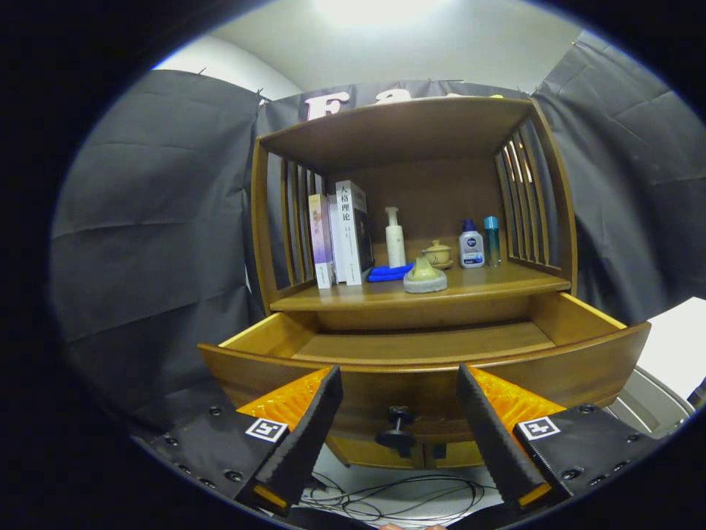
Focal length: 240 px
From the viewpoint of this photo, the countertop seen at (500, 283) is 34 cm away.
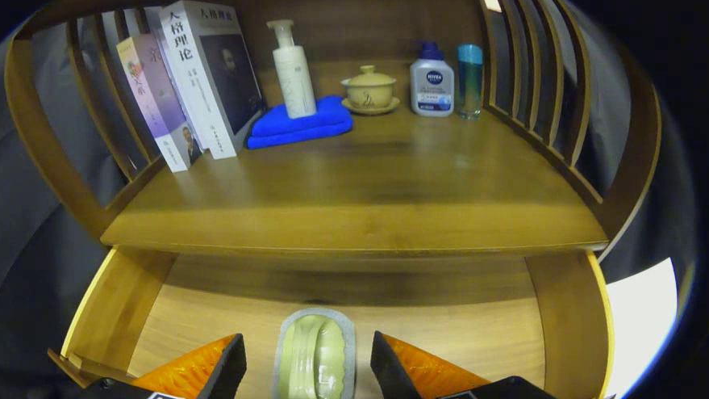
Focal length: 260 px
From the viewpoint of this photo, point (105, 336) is 15 cm away.
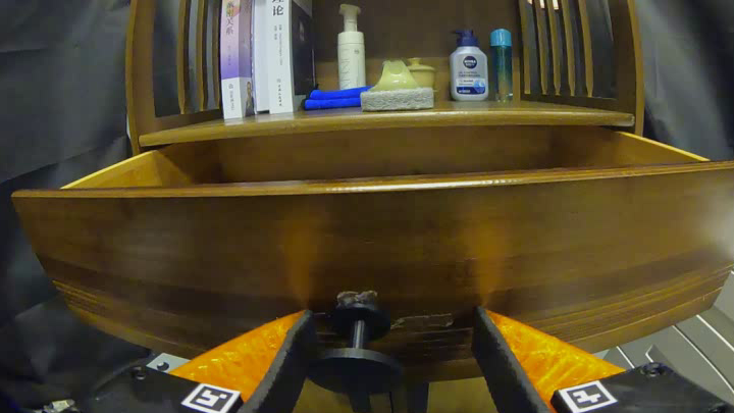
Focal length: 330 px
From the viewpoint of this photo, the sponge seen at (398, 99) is 29 cm away.
